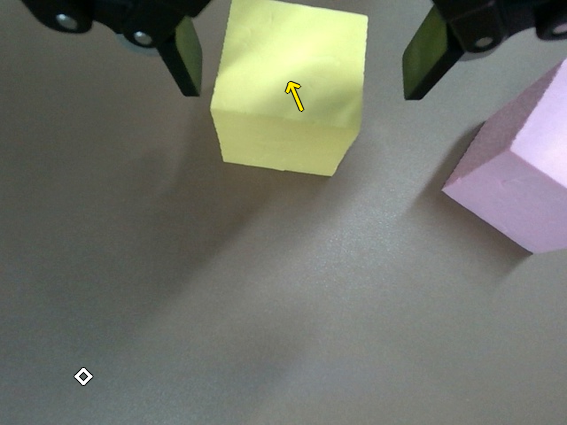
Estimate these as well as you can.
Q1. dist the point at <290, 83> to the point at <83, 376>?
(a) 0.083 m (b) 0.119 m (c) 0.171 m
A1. c

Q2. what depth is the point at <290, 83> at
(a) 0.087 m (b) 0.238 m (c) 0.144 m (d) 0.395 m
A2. c

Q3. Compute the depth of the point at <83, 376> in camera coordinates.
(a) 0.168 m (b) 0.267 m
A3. a

